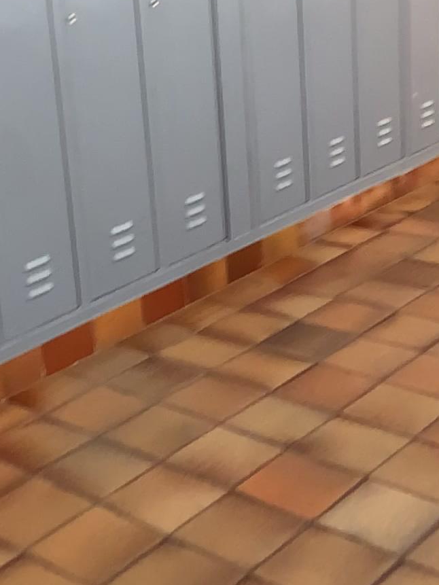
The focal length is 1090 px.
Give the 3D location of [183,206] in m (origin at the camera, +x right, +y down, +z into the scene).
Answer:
(-0.14, -0.33, 4.12)

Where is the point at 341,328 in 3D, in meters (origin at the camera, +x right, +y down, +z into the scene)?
(0.43, 0.12, 3.94)

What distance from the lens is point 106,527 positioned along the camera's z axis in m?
2.84

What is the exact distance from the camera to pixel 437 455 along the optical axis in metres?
3.09

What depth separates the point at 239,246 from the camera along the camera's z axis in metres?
4.49

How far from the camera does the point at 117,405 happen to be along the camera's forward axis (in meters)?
3.47

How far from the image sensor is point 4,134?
11.0 feet

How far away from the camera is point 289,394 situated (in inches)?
137

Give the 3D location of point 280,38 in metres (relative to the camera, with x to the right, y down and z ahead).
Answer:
(0.25, -1.05, 4.42)

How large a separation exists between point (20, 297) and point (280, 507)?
1164mm

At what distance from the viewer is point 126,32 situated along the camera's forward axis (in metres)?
3.70

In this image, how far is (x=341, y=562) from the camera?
2.67 m

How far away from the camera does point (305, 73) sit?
4626 mm
